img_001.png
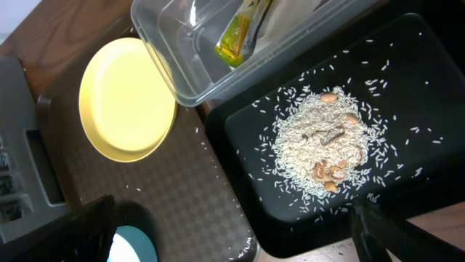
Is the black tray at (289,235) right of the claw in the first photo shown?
Yes
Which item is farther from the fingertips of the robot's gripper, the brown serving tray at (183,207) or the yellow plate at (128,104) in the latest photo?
The yellow plate
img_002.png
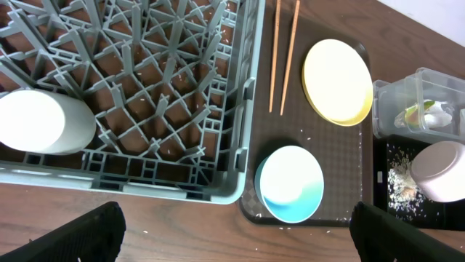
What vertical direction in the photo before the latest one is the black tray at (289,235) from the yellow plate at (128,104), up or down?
Down
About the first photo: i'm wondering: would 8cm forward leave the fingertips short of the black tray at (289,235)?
Yes
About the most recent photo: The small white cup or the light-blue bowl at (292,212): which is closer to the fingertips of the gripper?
The small white cup
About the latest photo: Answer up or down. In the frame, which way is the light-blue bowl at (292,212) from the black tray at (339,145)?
Down
